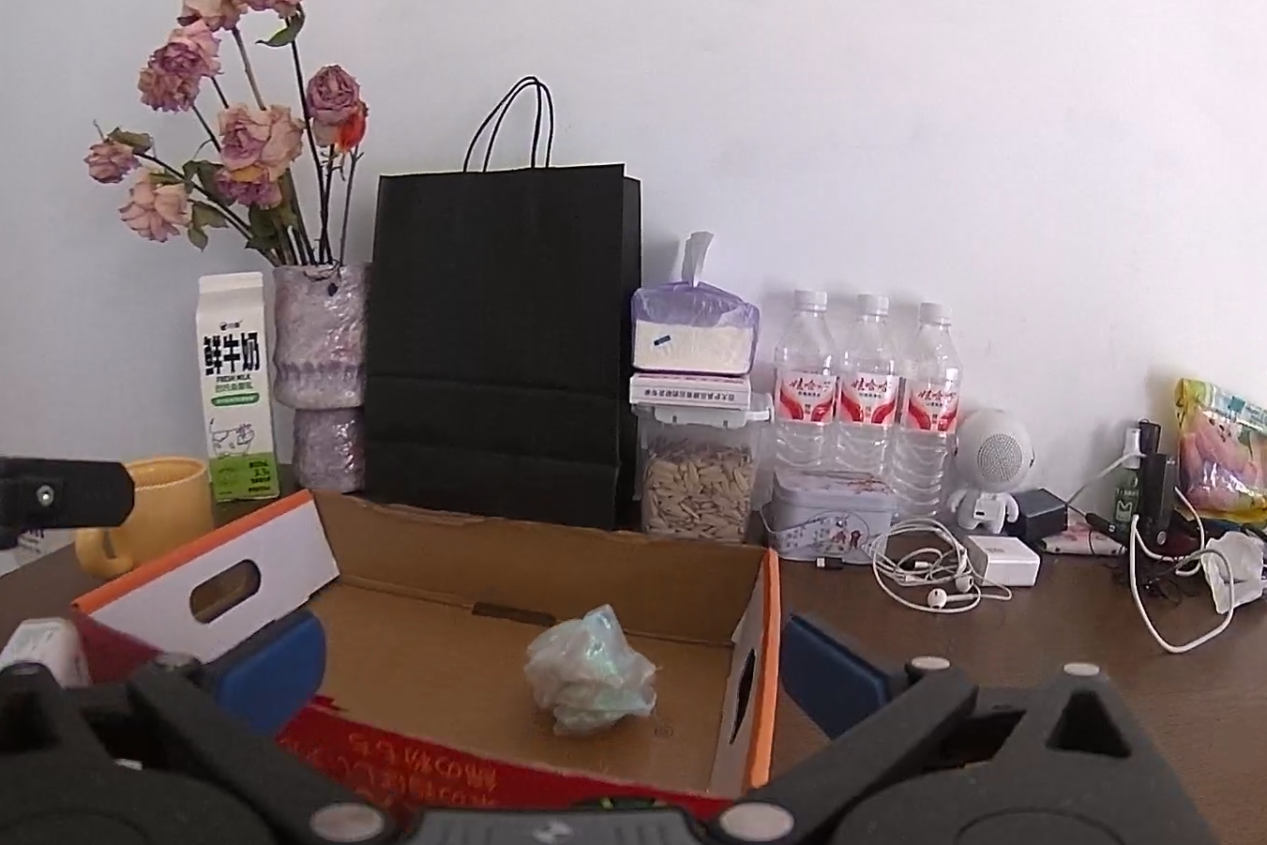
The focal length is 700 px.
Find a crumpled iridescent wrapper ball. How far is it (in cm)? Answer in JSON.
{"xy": [589, 679], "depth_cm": 31.7}
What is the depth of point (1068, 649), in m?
0.39
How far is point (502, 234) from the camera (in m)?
0.61
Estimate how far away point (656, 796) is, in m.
0.20
